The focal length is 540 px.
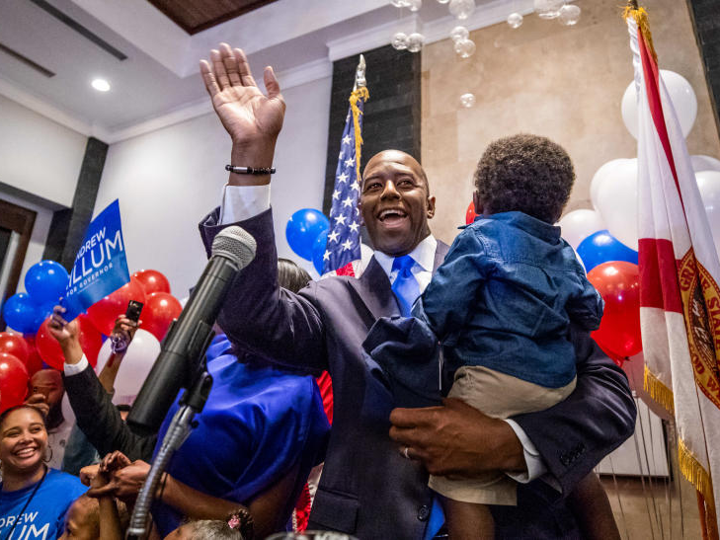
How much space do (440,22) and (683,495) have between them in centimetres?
382

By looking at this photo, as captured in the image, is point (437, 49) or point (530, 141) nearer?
point (530, 141)

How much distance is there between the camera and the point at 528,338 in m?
1.07

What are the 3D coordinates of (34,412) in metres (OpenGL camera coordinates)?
(-1.50, -0.65, -2.43)

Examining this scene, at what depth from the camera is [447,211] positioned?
4.04 m

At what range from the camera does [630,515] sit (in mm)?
2950

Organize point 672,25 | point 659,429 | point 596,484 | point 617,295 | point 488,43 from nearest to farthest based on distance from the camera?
point 596,484 < point 617,295 < point 659,429 < point 672,25 < point 488,43

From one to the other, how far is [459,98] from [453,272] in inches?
142

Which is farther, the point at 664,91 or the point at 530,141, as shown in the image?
the point at 664,91

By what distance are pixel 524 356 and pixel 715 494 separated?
89 centimetres

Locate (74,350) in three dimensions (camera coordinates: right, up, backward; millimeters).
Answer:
(-1249, -354, -2324)

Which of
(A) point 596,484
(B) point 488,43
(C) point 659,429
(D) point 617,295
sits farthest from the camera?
(B) point 488,43

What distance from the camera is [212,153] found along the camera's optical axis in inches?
225

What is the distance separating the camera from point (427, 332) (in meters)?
1.01

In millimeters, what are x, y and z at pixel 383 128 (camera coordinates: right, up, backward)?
(192, 1162, -4454)

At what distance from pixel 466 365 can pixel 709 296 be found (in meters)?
1.13

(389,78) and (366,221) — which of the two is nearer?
(366,221)

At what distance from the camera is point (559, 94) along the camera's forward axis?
12.9 ft

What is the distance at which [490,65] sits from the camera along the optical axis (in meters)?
4.29

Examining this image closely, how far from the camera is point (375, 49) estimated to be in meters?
4.78

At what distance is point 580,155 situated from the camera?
3.73 metres

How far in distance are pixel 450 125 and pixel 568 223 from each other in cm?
169

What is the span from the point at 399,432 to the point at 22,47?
6.10 m
